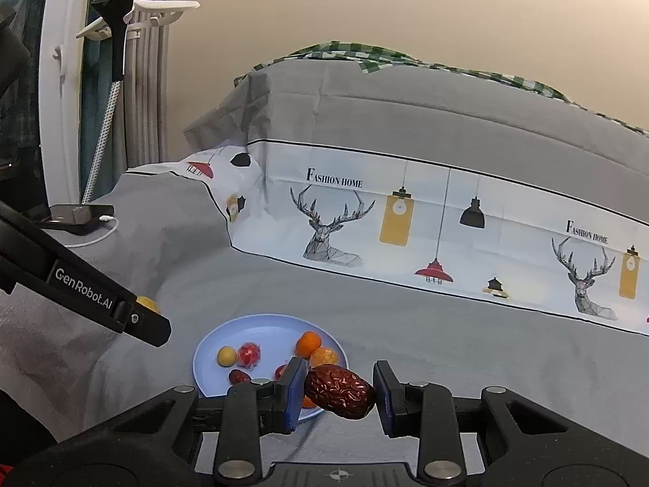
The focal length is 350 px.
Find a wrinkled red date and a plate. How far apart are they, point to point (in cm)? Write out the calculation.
Wrinkled red date: at (337, 389), depth ≈ 12.6 cm
Plate: at (277, 334), depth ≈ 49.5 cm
Difference across the image ≈ 9.8 cm
Depth difference = 49.5 − 12.6 = 36.9 cm
Total distance = √(difference across the image² + depth difference²) = √(9.8² + 36.9²) = 38.2 cm
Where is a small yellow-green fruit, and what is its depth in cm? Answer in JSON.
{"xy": [227, 357], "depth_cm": 42.5}
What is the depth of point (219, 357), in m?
0.427
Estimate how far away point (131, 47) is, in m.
0.621
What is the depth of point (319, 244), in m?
0.748
